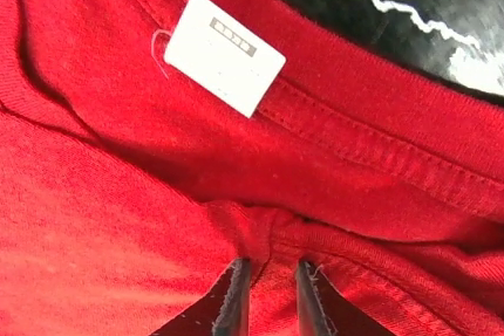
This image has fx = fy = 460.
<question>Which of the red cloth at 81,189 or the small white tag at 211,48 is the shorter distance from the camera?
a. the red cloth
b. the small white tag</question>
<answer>b</answer>
